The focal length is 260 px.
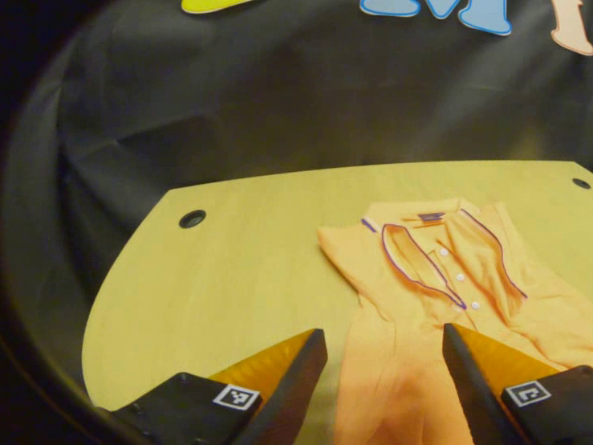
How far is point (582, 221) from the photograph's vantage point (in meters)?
0.240

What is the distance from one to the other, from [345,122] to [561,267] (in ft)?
1.565

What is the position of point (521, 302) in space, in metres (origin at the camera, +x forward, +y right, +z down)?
(0.174, 0.218, 0.099)

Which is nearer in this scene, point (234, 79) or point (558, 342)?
point (558, 342)

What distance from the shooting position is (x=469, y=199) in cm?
36.4

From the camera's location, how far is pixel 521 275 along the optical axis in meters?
0.197

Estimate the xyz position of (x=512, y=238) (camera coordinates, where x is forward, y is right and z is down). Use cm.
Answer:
(22.9, 25.6, 2.4)

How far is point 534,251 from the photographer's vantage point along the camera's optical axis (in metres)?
0.234

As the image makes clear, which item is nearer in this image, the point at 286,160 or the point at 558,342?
the point at 558,342

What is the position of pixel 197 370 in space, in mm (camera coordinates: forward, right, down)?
(211, -118, 166)

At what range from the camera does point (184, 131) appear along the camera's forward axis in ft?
1.655

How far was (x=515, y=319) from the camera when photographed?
16.5 cm

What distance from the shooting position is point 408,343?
194mm

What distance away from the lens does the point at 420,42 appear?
1.104ft

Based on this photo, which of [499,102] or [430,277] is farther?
[499,102]

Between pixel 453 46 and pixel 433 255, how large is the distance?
46.7cm

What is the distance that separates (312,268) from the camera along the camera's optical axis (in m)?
0.307

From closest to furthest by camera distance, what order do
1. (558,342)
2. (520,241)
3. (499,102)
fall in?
(558,342)
(520,241)
(499,102)

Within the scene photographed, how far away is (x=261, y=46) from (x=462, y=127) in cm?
46.5

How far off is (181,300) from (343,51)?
20.50 inches

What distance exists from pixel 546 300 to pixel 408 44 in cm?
53.0

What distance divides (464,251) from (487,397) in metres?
0.229

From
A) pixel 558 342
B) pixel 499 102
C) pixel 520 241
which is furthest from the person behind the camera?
pixel 499 102
